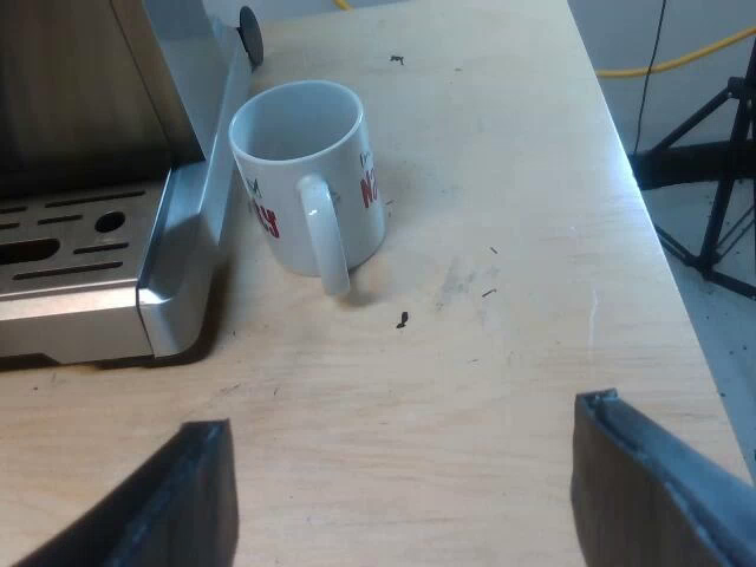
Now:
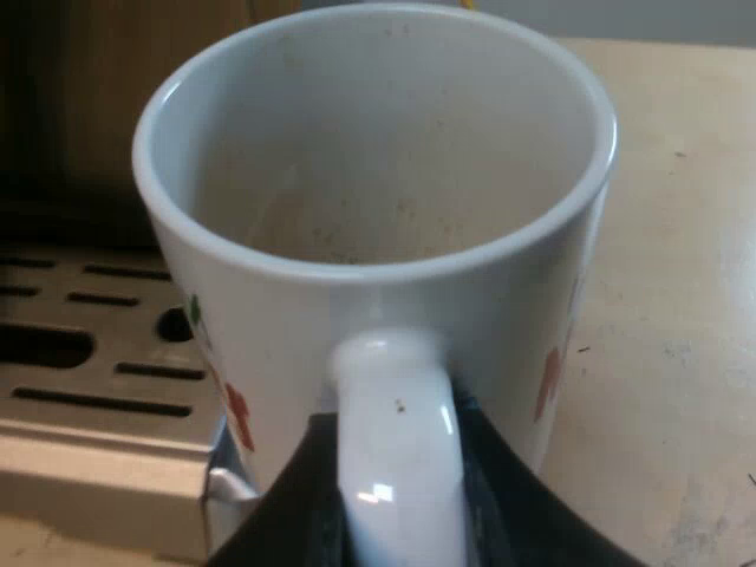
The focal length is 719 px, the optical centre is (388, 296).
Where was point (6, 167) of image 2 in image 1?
out of view
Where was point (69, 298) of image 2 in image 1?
[39, 223]
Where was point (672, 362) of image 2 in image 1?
[447, 196]
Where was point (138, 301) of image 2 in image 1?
[83, 215]
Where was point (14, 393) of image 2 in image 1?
[14, 278]
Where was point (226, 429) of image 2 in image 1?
[145, 267]
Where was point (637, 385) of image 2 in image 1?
[423, 215]
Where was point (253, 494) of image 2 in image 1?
[167, 298]
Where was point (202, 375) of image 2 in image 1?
[127, 245]
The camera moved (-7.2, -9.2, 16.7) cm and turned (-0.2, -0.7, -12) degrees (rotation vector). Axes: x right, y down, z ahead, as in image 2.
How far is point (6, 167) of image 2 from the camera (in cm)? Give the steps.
Match in image 1: out of view, so can't triangulate
Depth ~ 30.6 cm
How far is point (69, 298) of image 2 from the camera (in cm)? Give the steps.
Match in image 1: (39, 223)
Lens distortion: small
Without the rotation = (39, 223) rotated by (0.2, 0.7, 12) degrees = (72, 151)
Shift in y = 151 - 298 = -147 px
Pixels from centre = 151 - 296 = -145 px
Depth = (focal length * move down - pixels from centre * move ahead) / shift = (719 * (-9.2) - (-145) * 16.7) / (-147) = (-6614.8 - (-2421.5)) / (-147) = -4193.3 / (-147) = 28.5 cm
